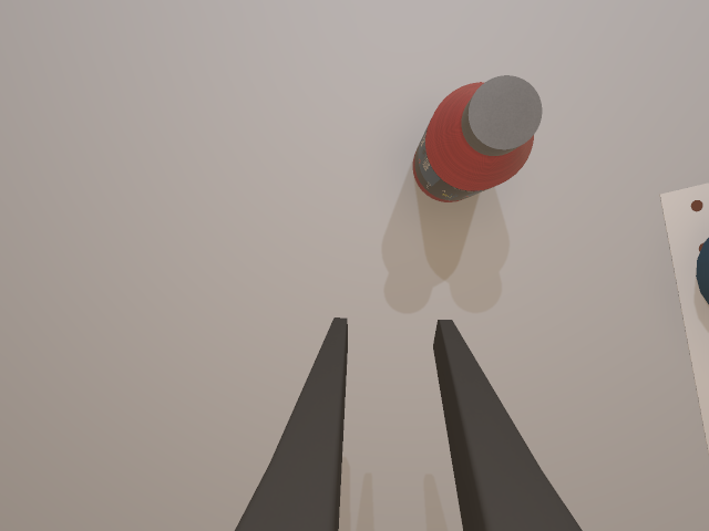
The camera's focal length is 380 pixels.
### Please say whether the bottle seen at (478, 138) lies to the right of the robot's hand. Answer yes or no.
Yes.

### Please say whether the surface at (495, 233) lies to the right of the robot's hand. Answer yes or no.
Yes.

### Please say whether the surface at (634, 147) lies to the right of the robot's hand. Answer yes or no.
Yes.

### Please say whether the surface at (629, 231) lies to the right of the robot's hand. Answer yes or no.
Yes.

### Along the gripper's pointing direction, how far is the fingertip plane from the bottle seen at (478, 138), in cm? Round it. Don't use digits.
Seven centimetres.

